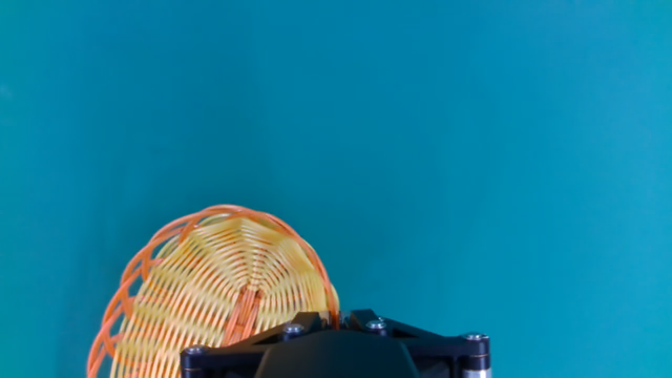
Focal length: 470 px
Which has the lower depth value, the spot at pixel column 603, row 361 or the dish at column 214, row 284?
The dish at column 214, row 284.

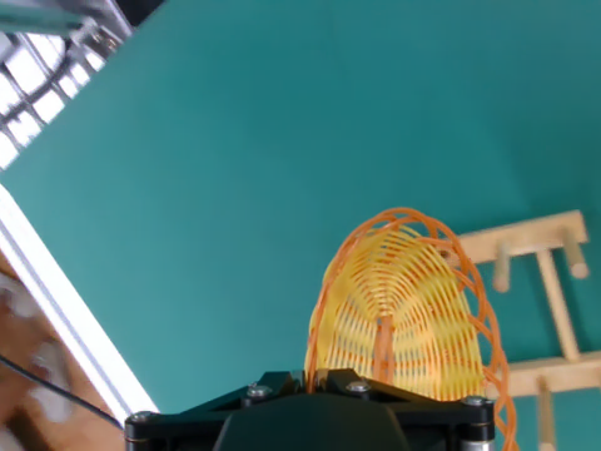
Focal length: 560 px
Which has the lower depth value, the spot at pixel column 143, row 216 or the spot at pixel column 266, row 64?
The spot at pixel column 266, row 64.

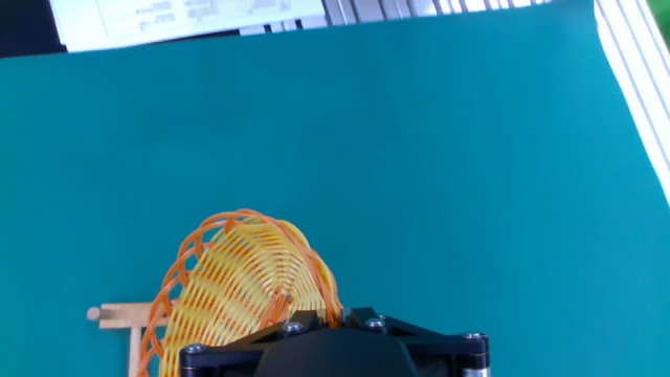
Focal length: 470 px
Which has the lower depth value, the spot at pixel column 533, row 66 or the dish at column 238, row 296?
The dish at column 238, row 296.

